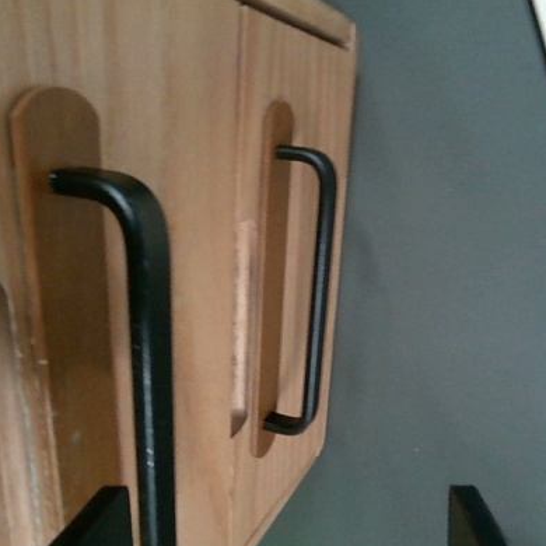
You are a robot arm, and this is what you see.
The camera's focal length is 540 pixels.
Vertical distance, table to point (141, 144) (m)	0.239
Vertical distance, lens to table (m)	0.400
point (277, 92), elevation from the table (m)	0.128
